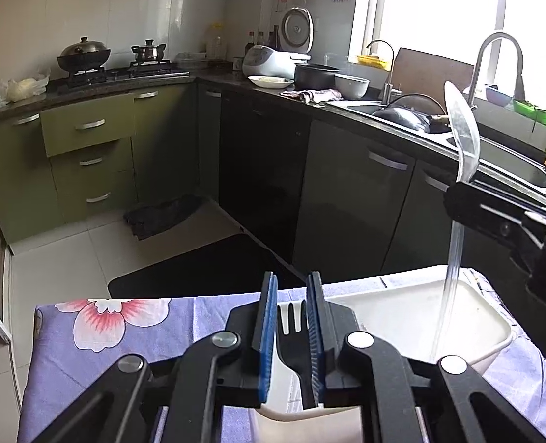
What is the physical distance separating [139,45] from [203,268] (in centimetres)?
151.3

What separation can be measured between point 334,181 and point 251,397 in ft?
3.146

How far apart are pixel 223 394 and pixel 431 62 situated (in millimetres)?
1413

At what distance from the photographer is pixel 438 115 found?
0.947 meters

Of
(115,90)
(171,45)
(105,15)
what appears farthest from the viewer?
(171,45)

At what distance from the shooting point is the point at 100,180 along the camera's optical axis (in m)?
1.432

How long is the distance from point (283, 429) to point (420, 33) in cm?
161.0

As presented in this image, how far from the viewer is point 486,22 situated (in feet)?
2.825

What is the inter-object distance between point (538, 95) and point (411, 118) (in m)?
0.647

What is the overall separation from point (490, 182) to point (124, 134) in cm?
149.2

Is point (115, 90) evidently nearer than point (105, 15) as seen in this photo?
Yes

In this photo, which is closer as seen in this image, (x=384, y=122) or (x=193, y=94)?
(x=384, y=122)

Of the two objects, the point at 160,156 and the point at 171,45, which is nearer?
the point at 160,156

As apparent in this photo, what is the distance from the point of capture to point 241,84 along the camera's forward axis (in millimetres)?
1264

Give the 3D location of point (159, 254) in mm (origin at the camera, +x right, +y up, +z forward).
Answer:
(-572, -168, 1454)

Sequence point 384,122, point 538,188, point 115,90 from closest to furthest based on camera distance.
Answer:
point 538,188 < point 384,122 < point 115,90

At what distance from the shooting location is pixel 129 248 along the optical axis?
1466mm

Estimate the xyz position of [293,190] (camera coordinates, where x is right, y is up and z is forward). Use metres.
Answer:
(0.078, 0.121, 1.173)

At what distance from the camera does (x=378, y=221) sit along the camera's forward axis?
2.928 feet

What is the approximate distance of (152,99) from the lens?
1.393 metres

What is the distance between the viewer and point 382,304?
152 mm

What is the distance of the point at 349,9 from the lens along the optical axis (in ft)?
4.100

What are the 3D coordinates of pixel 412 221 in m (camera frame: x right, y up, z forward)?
(0.391, -0.003, 0.792)
